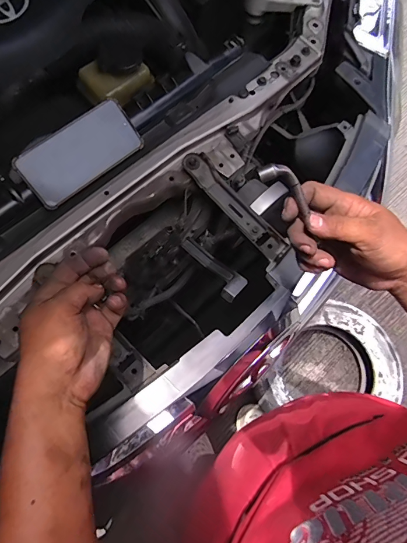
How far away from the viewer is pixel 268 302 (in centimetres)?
52.0

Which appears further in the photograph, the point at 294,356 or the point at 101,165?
the point at 294,356

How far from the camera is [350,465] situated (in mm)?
317

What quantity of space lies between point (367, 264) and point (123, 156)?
0.357m

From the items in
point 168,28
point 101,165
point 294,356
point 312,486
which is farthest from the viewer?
point 294,356

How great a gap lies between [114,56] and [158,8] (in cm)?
13.8

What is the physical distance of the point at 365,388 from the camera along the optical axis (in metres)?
1.455

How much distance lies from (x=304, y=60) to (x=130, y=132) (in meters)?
0.328

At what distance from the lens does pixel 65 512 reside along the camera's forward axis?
0.300 metres

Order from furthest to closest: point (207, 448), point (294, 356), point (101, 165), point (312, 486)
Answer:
point (294, 356) → point (207, 448) → point (101, 165) → point (312, 486)

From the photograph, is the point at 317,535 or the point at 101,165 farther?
the point at 101,165

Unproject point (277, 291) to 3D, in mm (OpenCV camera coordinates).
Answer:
(103, 28, 522)

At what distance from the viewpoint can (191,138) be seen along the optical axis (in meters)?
0.573

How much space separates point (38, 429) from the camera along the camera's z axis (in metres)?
0.311

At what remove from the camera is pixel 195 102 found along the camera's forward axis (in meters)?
0.594

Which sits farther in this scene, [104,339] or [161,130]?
[161,130]

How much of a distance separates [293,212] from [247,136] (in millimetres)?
253

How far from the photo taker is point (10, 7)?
1.708ft

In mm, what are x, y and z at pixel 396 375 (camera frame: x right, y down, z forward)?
(710, 381, 1387)

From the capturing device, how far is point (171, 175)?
56.5cm

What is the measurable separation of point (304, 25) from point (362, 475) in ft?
2.340

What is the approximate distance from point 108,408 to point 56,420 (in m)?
0.150

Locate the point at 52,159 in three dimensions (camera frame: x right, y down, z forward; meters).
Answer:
(-0.199, -0.148, 0.497)
